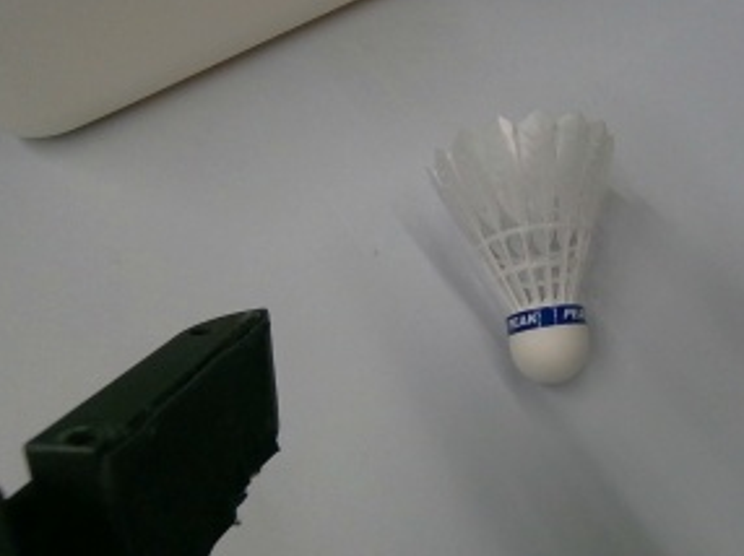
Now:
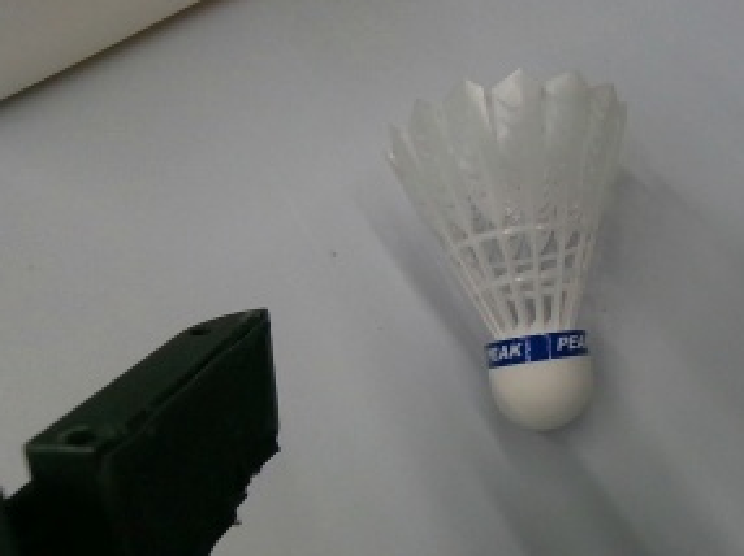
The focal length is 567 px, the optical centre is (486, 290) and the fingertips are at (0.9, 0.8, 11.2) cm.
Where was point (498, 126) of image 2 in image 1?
[521, 150]
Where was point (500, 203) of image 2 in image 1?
[522, 207]
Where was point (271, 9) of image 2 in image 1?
[317, 53]
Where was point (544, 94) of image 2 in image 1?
[556, 128]
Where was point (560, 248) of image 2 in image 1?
[565, 242]
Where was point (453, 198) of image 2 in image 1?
[486, 203]
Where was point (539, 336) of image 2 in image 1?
[548, 308]
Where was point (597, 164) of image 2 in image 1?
[593, 180]
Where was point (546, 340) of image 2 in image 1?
[553, 311]
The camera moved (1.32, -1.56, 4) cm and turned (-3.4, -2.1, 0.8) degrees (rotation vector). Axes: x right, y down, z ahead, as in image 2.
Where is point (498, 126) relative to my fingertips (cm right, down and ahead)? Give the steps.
In image 1: (521, 150)
Lens distortion: small
With the camera's turn undone = (521, 150) rotated by (3.4, 2.1, -0.8) degrees = (540, 113)
Shift in x = 540 - 498 = 42 px
Pixels from centre = 540 - 486 = 54 px
Depth = (focal length * move right - pixels from centre * move ahead) / shift = (567 * 1.32 - 54 * 4) / 42 = (748.44 - 216) / 42 = 532.44 / 42 = 12.7 cm
Right of the camera = (x - centre x) * depth / focal length = (498 - 486) * 12.7 / 567 = 0.3 cm
Down from the camera = (y - centre y) * depth / focal length = (126 - 290) * 12.7 / 567 = -3.7 cm
Offset = (right, down, depth) - fingertips = (0.3, -3.7, 12.7) - (0.9, 0.8, 11.2) = (-0.6, -4.5, 1.5) cm
If I closed now, would that point be between the fingertips? no
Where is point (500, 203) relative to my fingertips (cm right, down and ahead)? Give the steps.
In image 1: (522, 207)
Lens distortion: small
With the camera's turn undone = (522, 207) rotated by (3.4, 2.1, -0.8) degrees = (542, 171)
Shift in x = 542 - 500 = 42 px
Pixels from centre = 542 - 486 = 56 px
Depth = (focal length * move right - pixels from centre * move ahead) / shift = (567 * 1.32 - 56 * 4) / 42 = (748.44 - 224) / 42 = 524.44 / 42 = 12.5 cm
Right of the camera = (x - centre x) * depth / focal length = (500 - 486) * 12.5 / 567 = 0.3 cm
Down from the camera = (y - centre y) * depth / focal length = (203 - 290) * 12.5 / 567 = -1.9 cm
Offset = (right, down, depth) - fingertips = (0.3, -1.9, 12.5) - (0.9, 0.8, 11.2) = (-0.6, -2.7, 1.3) cm
If I closed now, would that point be between the fingertips? no
